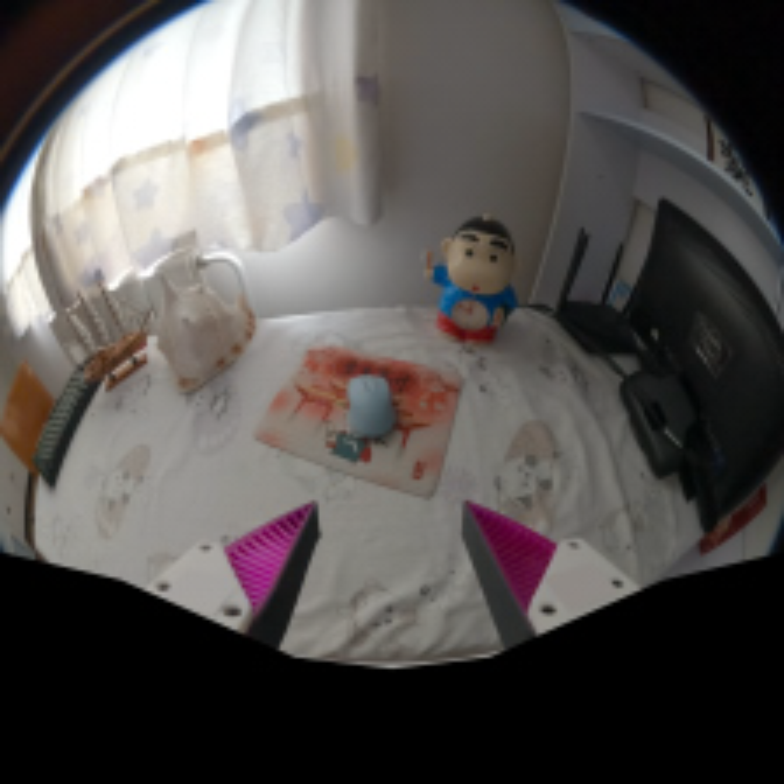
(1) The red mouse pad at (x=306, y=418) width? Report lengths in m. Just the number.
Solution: 0.251
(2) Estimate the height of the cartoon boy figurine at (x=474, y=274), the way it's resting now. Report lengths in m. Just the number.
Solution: 0.209
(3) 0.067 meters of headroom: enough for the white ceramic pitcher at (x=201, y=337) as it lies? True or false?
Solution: False
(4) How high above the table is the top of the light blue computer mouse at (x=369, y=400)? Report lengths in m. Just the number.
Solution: 0.036
